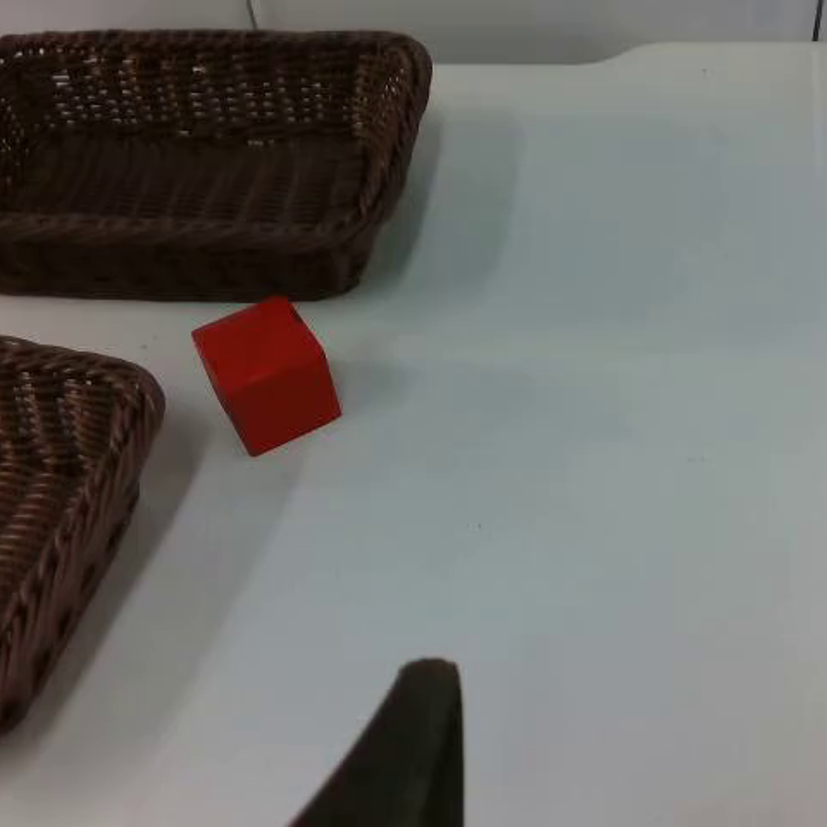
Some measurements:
> Depth reading at the red cube? No need to be exact. Don't use digits.
Forty-nine centimetres
> Find the true width of the red cube. No need to be exact. Don't use digits.
Five centimetres
